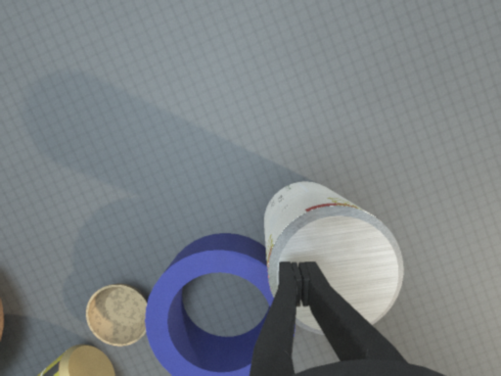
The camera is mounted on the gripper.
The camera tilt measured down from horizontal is 83 degrees.
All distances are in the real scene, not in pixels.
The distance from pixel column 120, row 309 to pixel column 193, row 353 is 7.9 cm.
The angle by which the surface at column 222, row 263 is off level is 0 degrees.
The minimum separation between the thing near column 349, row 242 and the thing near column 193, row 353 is 0.5 cm.
